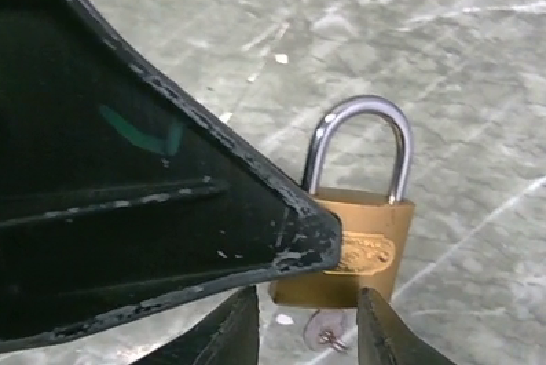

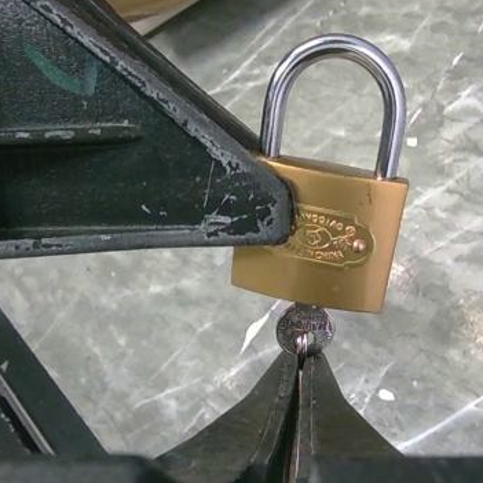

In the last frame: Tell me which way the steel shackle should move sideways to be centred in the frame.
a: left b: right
a
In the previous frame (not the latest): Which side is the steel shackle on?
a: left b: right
b
